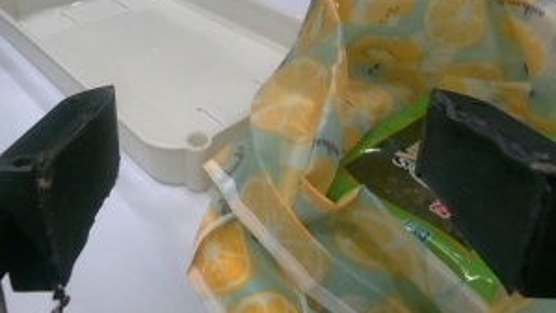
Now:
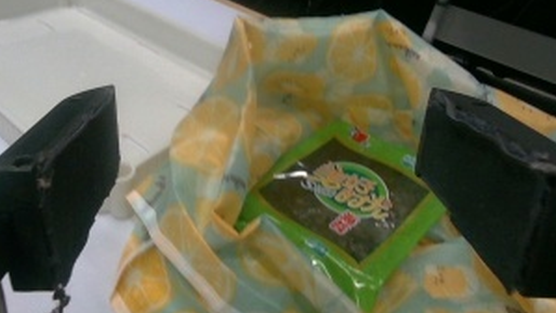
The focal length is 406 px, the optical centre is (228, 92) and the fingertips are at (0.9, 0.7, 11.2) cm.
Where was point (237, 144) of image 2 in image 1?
[328, 106]
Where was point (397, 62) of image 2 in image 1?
[511, 22]
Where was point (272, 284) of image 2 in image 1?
[370, 266]
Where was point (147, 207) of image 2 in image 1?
[226, 177]
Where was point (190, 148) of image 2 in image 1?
[272, 114]
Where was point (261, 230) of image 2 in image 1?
[358, 202]
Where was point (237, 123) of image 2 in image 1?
[326, 85]
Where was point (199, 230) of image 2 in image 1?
[285, 200]
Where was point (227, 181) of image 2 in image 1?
[319, 145]
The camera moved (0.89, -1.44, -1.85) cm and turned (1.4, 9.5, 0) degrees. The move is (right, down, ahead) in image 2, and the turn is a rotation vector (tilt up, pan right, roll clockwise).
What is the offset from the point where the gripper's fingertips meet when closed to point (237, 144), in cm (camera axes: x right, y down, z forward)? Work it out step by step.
In image 1: (328, 106)
Lens distortion: small
Without the rotation = (328, 106) rotated by (-1.4, -9.5, 0) degrees = (259, 115)
Shift in y = 115 - 144 = -29 px
Pixels from centre = 115 - 92 = 23 px
Depth = (focal length * move down - pixels from centre * move ahead) / shift = (406 * (-1.44) - 23 * (-1.85)) / (-29) = (-584.64 - (-42.55)) / (-29) = -542.09 / (-29) = 18.7 cm
Right of the camera = (x - centre x) * depth / focal length = (237 - 228) * 18.7 / 406 = 0.4 cm
Down from the camera = (y - centre y) * depth / focal length = (144 - 92) * 18.7 / 406 = 2.4 cm
Offset = (right, down, depth) - fingertips = (0.4, 2.4, 18.7) - (0.9, 0.7, 11.2) = (-0.5, 1.7, 7.5) cm
Between the fingers? no
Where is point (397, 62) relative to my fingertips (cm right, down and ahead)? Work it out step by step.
In image 1: (511, 22)
Lens distortion: small
Without the rotation = (511, 22) rotated by (-1.4, -9.5, 0) degrees = (420, 38)
Shift in y = 38 - 62 = -24 px
Pixels from centre = 38 - 92 = -54 px
Depth = (focal length * move down - pixels from centre * move ahead) / shift = (406 * (-1.44) - (-54) * (-1.85)) / (-24) = (-584.64 - 99.9) / (-24) = -684.54 / (-24) = 28.5 cm
Right of the camera = (x - centre x) * depth / focal length = (397 - 228) * 28.5 / 406 = 11.9 cm
Down from the camera = (y - centre y) * depth / focal length = (62 - 92) * 28.5 / 406 = -2.1 cm
Offset = (right, down, depth) - fingertips = (11.9, -2.1, 28.5) - (0.9, 0.7, 11.2) = (11.0, -2.8, 17.3) cm
Between the fingers? no
